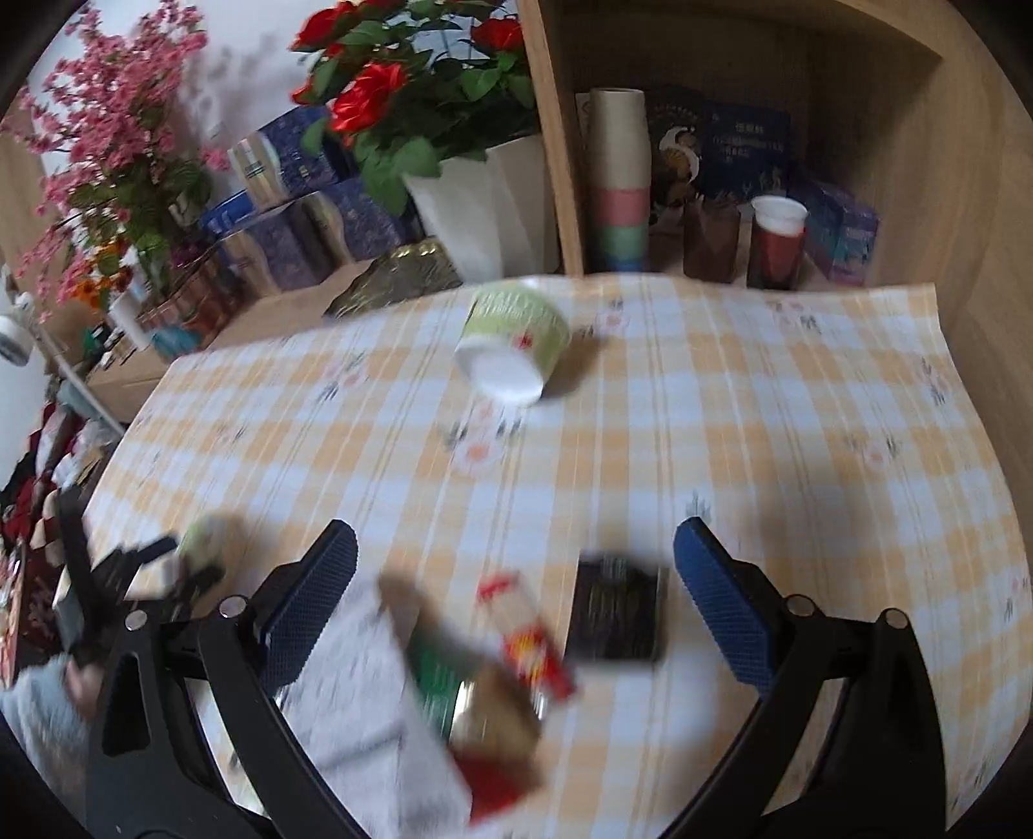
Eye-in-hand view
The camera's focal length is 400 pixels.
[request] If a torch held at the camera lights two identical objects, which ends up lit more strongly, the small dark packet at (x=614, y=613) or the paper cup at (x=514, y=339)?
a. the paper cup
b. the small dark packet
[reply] b.
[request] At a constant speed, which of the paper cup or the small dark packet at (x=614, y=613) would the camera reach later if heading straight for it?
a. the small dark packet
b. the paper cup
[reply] b.
